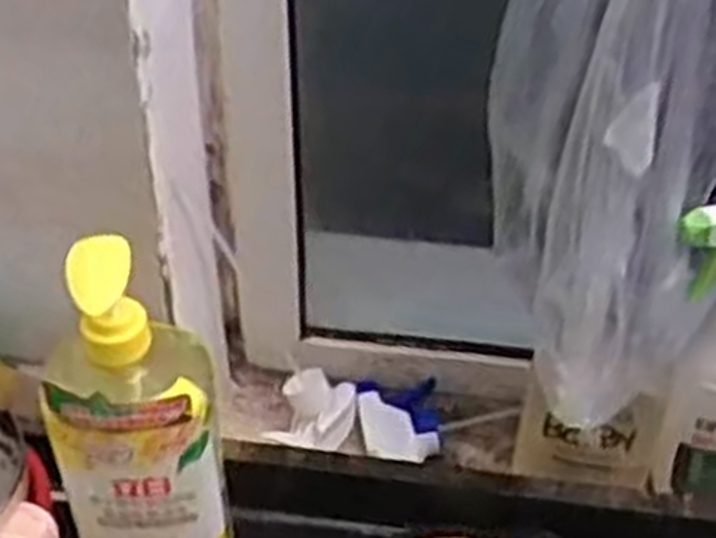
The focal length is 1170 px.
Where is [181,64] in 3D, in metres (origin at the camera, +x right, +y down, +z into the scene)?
(-0.104, -0.120, 0.688)

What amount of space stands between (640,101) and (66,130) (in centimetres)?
29.7

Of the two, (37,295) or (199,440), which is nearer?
(199,440)

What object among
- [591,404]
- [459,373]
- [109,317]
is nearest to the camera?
[109,317]

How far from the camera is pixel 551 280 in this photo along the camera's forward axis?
2.110 ft

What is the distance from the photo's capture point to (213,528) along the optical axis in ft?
2.289

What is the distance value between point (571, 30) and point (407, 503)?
0.331 metres

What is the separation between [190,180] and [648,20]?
31.0cm

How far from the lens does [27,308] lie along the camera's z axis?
721 mm

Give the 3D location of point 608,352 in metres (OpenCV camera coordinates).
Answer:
(0.136, 0.046, 0.648)

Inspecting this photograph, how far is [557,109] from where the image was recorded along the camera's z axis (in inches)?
25.23

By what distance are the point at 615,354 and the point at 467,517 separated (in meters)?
0.179

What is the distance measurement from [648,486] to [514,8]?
329 mm

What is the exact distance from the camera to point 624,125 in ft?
1.964

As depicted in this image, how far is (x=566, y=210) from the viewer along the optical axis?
0.628 m

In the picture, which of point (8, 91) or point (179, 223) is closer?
point (8, 91)

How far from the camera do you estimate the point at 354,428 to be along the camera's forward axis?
2.736 ft

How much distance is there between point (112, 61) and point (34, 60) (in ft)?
0.143

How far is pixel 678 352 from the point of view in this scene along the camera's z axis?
70.5 cm

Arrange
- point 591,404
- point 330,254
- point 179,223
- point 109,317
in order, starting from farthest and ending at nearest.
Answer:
point 330,254, point 179,223, point 591,404, point 109,317

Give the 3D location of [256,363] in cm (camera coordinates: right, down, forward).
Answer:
(-7.8, 7.2, 88.8)

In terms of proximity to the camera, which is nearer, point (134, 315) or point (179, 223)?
point (134, 315)

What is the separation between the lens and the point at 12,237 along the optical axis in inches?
26.93
